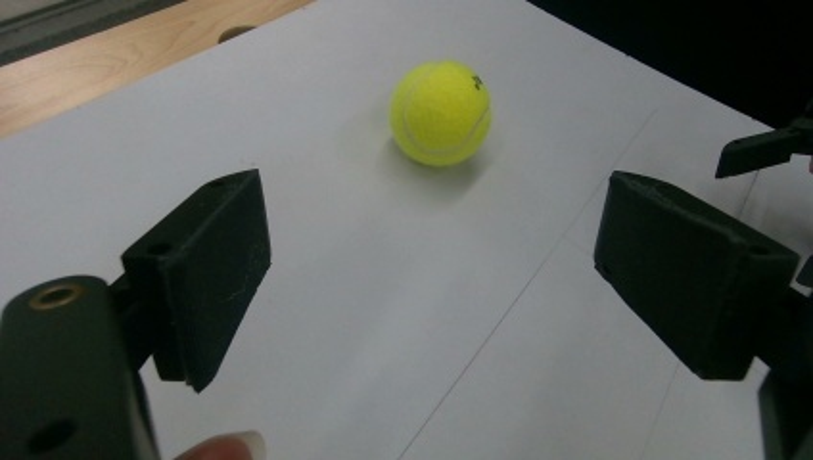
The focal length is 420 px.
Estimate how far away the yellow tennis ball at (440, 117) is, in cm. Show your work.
Actual size ≈ 6.2 cm
Opposite edges: (440, 62), (440, 165)
Size in pixels = 165 − 62 = 103 px
Depth = focal length × actual size / size in pixels = 420 × 6.2 / 103 = 25.3 cm
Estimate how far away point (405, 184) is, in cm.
27.7
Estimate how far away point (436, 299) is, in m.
0.233
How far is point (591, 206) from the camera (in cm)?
29.2
